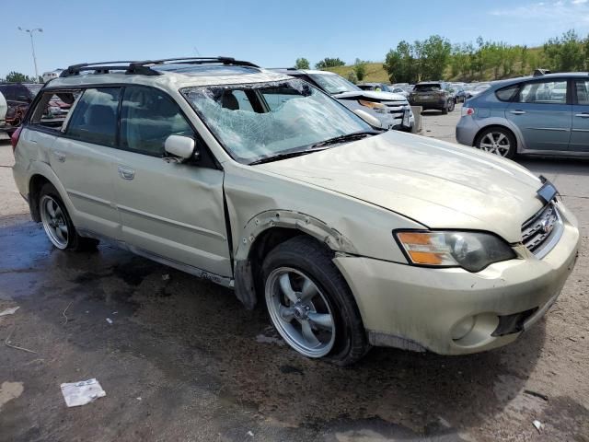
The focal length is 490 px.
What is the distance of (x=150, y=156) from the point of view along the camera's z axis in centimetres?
357

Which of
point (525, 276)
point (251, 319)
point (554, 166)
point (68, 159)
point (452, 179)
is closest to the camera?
point (525, 276)

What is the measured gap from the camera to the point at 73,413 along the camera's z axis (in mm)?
2631

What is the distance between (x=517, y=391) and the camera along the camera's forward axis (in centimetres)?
264

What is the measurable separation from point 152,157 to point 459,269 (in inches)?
89.5

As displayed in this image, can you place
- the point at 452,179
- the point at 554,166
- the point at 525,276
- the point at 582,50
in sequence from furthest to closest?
1. the point at 582,50
2. the point at 554,166
3. the point at 452,179
4. the point at 525,276

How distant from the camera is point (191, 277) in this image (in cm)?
435

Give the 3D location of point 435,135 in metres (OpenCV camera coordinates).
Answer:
(4.14, -2.50, 14.48)

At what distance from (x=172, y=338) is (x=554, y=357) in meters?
2.40

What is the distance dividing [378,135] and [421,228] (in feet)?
5.32

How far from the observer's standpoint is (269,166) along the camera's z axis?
304cm

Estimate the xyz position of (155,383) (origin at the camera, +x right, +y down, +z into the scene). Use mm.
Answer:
(-804, 937, 2848)

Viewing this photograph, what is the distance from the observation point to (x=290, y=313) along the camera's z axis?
9.99 feet

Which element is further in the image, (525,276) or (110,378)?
(110,378)

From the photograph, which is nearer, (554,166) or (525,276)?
(525,276)

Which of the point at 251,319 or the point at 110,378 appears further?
the point at 251,319

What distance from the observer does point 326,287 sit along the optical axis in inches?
106

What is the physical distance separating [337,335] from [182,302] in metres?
1.59

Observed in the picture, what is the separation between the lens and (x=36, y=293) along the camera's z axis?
4.17 m

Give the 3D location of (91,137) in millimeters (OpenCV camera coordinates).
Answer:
(-1700, -698, 4137)

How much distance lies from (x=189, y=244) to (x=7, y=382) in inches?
53.1

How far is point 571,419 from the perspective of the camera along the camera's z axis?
2420 mm

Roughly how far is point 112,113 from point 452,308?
3.04m
